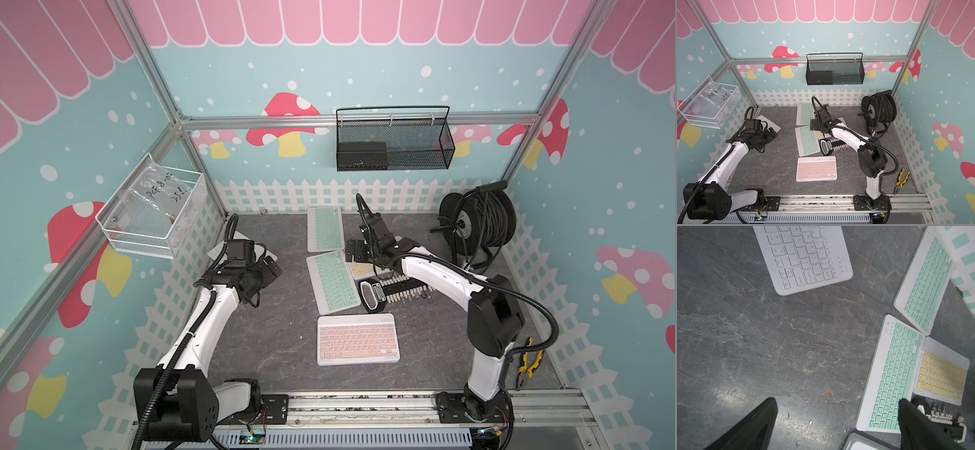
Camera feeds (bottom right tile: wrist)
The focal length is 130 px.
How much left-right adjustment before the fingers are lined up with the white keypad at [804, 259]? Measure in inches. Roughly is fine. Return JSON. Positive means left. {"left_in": 2}
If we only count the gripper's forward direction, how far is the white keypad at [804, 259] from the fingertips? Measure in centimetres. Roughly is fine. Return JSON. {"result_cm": 19}
